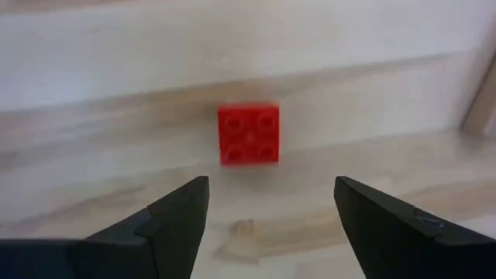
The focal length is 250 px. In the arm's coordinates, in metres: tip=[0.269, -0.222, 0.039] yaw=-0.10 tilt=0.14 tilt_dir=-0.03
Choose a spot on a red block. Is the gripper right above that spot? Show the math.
Red block: at (248, 135)
Where the gripper would land: (260, 156)
Offset right in the image ≈ -0.006 m
Offset up in the image ≈ 0.012 m
Image right, in the arm's axes = (cos(yaw), sin(yaw)) = (cos(-0.10), sin(-0.10)) = (0.995, -0.100)
Image up, in the arm's axes = (-sin(yaw), cos(yaw)) = (0.100, 0.995)
Move = offset right × image right + offset up × image up = -0.006 × (0.995, -0.100) + 0.012 × (0.100, 0.995) = (-0.005, 0.013) m
Goal = tip + move = (0.269, -0.222) + (-0.005, 0.013) = (0.264, -0.209) m
Distance to move = √((-0.005)² + 0.013²) = 0.014 m
Lined up (within 0.02 m)? 0.014 < 0.02, so yes
